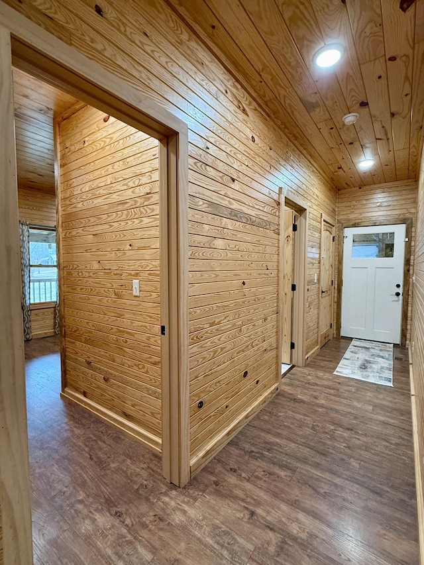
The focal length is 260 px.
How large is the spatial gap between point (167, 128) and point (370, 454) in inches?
103

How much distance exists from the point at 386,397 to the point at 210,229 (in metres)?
2.64

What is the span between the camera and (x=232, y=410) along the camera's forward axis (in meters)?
2.10

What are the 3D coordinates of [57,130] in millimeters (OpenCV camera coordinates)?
(-1567, -1544, 2592)

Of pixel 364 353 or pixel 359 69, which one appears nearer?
pixel 359 69

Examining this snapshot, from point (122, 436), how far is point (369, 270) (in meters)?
4.76

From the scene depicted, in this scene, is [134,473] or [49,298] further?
[49,298]

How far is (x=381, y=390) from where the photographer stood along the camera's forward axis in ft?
9.43

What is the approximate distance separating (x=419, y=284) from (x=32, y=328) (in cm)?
617

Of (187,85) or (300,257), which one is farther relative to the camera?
(300,257)

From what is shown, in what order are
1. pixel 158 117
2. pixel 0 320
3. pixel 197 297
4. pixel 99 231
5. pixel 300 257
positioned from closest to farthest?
pixel 0 320 → pixel 158 117 → pixel 197 297 → pixel 99 231 → pixel 300 257

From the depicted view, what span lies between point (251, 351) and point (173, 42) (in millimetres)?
2229

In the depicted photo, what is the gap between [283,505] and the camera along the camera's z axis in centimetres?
148

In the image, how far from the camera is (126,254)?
203cm

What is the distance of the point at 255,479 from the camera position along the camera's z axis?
1.66 m

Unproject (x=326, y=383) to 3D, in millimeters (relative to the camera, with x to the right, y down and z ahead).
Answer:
(1357, 1204, 3039)

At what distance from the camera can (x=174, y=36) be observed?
4.67 ft

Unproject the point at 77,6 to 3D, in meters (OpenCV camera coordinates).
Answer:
(-0.53, -1.10, 1.02)

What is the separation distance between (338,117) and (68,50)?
257cm

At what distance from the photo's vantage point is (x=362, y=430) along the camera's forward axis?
7.14 ft

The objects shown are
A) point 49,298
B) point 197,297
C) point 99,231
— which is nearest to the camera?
point 197,297

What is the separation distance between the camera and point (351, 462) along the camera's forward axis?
182cm

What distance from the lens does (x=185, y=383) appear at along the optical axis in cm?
157
